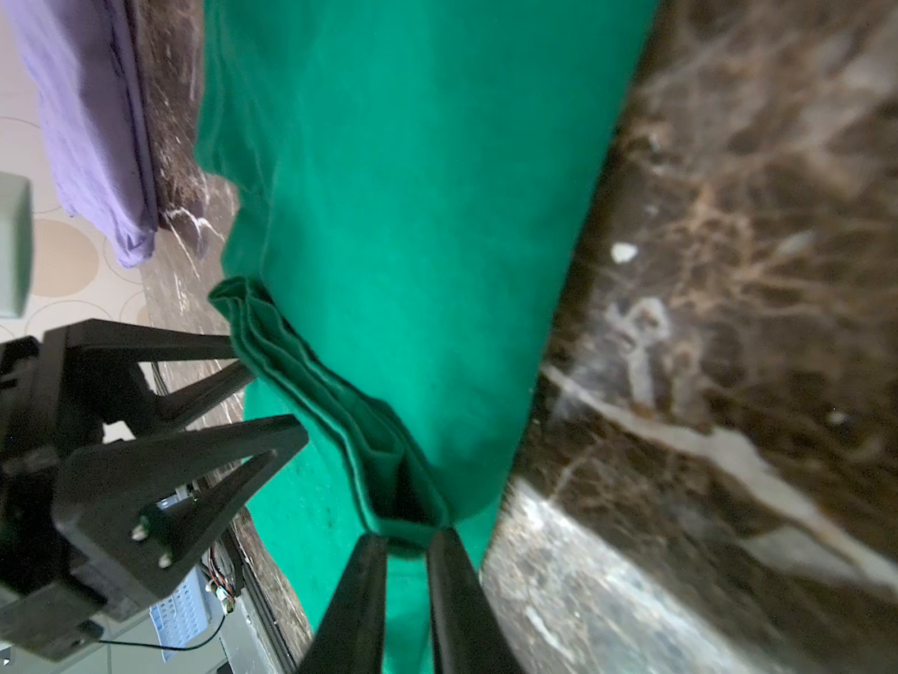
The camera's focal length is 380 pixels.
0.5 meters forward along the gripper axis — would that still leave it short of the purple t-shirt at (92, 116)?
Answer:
No.
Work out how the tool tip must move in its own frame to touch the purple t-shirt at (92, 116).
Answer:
Left by 0.246 meters; up by 0.099 meters; forward by 0.267 meters.
